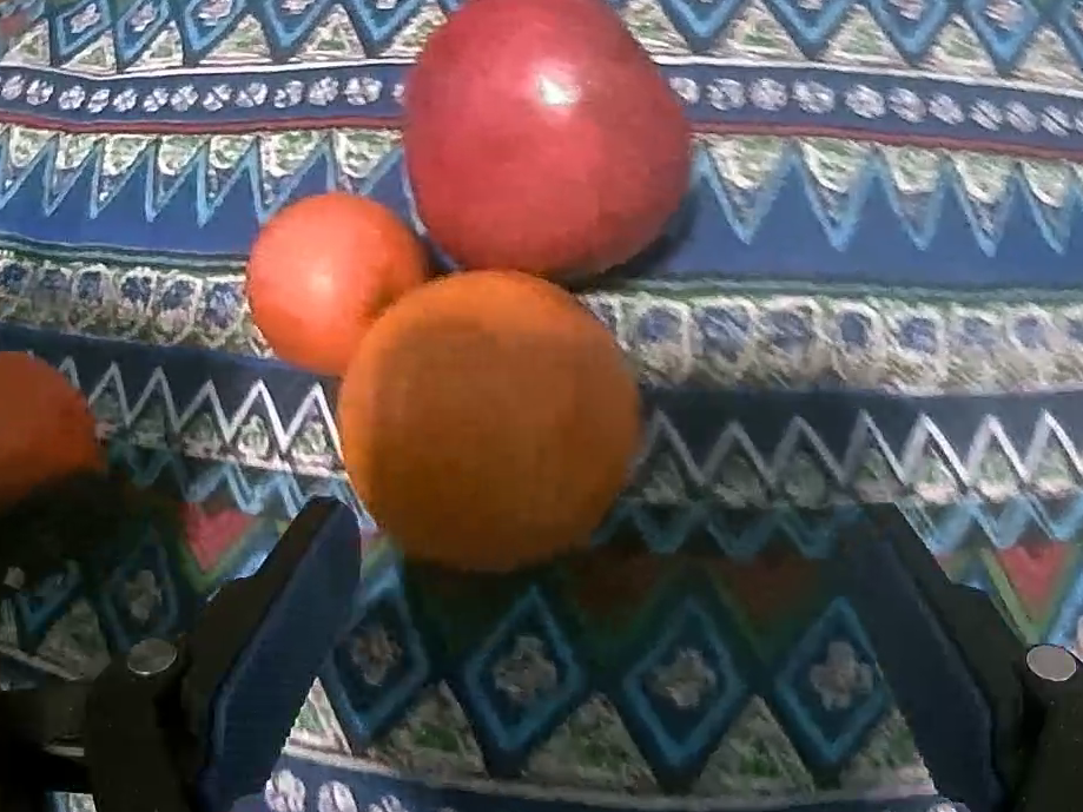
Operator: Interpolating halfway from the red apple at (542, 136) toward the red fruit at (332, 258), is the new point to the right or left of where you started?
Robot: left
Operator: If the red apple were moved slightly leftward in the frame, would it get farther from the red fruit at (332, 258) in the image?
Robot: no
